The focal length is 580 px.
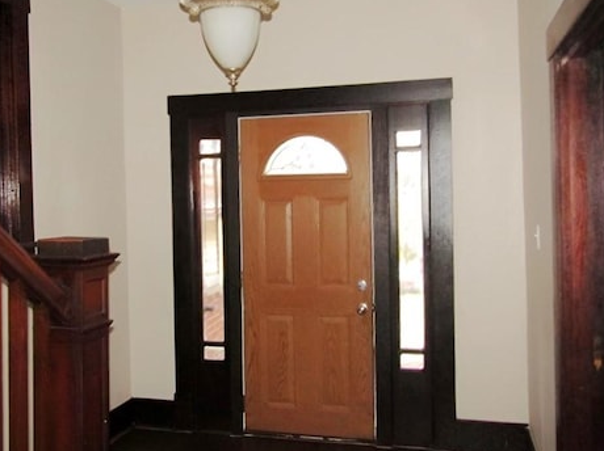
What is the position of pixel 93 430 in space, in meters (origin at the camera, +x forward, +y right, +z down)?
(1.89, -0.68, 0.67)

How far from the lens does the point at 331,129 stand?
3456 millimetres

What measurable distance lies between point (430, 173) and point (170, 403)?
2.20 meters

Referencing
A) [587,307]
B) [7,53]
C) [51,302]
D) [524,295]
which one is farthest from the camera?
[524,295]

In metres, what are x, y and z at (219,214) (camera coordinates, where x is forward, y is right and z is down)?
(3.65, -0.52, -0.07)

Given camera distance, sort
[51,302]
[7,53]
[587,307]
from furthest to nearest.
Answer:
1. [7,53]
2. [587,307]
3. [51,302]

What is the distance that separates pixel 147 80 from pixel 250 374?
2.00m

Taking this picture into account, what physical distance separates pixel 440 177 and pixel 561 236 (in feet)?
3.87

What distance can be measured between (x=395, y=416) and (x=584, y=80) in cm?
215

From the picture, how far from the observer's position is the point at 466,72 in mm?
3289

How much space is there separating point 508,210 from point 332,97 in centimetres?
120

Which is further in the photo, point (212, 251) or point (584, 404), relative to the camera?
point (212, 251)

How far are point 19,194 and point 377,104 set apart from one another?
202cm

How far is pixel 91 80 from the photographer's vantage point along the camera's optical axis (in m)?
3.40

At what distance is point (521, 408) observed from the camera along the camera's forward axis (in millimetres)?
3335

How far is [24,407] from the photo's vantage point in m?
1.71

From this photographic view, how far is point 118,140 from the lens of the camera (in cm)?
369

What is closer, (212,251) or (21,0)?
(21,0)

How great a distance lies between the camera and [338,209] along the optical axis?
346cm

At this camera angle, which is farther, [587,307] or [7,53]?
[7,53]

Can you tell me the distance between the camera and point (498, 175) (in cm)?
329

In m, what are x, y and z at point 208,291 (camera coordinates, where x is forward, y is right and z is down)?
(3.70, -0.60, 0.42)

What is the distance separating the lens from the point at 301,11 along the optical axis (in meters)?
3.47
